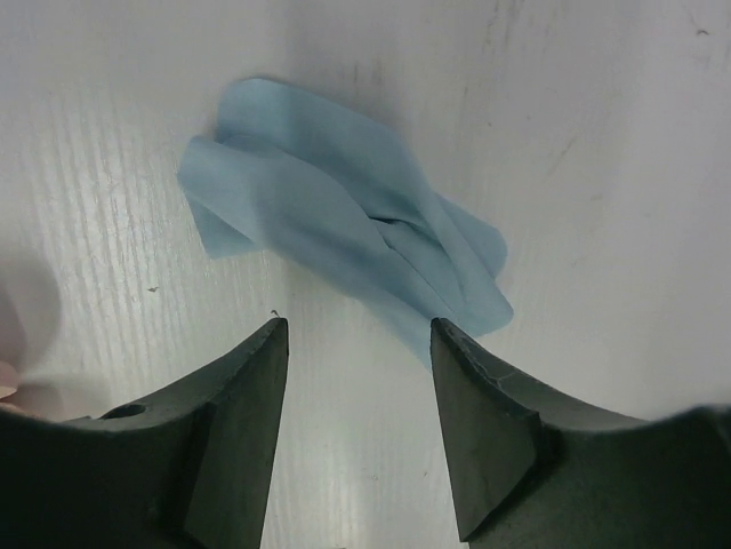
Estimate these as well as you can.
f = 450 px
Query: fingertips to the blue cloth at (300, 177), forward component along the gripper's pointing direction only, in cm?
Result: That'd be 4.2 centimeters.
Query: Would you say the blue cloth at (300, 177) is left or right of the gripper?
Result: Left!
